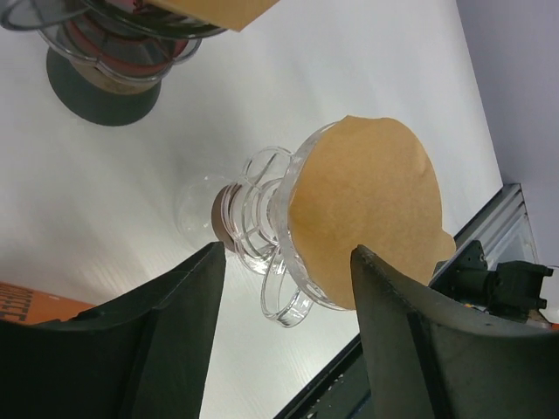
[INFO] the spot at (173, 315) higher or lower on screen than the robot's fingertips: lower
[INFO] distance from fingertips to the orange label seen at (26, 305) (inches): 7.4
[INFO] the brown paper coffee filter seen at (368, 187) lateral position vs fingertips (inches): right by 1.6
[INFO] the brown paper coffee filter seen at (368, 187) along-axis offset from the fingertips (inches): 1.6
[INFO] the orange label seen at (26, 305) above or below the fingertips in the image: below
